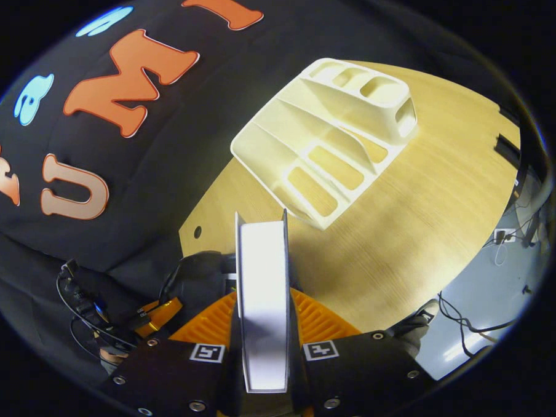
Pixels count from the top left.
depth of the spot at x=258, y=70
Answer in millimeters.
497 mm

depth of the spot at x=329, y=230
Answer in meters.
0.393 m

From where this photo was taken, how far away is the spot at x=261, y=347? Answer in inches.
3.9 in

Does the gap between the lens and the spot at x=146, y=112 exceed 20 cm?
Yes

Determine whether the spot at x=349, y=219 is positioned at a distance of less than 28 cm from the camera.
No

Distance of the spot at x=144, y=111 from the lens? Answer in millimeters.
409 mm

